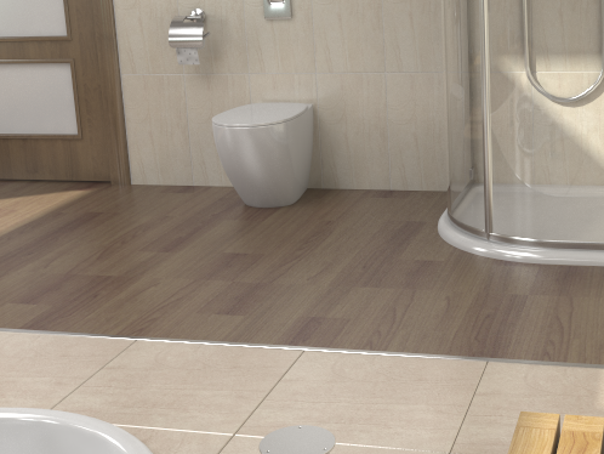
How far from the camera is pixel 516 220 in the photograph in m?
3.53

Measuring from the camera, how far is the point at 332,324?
3107 millimetres

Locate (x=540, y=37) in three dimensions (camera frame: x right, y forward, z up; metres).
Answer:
(0.75, 3.31, 0.60)

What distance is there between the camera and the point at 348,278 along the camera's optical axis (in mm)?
3487

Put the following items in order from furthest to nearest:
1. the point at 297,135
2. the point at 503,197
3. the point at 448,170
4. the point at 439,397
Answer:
the point at 297,135
the point at 448,170
the point at 503,197
the point at 439,397

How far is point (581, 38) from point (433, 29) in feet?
3.60

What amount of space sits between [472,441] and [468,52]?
1558 mm

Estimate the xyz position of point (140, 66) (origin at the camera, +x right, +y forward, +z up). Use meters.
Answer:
(-0.71, 4.77, 0.71)

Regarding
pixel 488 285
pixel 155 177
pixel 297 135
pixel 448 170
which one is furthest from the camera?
pixel 155 177

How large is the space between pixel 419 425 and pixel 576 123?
4.34 ft

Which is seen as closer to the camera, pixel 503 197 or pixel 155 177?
pixel 503 197

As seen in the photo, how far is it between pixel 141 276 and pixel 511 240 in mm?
1240

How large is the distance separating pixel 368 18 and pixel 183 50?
788 mm

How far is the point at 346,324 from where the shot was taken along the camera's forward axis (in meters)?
3.10

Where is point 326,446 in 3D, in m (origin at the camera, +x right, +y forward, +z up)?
(0.05, 2.13, -0.43)

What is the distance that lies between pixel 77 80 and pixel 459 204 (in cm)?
203

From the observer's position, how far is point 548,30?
330cm

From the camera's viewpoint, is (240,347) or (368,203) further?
(368,203)

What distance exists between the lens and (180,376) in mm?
2836

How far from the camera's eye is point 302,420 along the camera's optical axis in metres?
2.54

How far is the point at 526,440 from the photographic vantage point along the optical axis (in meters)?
2.07

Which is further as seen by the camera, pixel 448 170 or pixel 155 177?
pixel 155 177

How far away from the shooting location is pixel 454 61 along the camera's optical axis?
3.61m
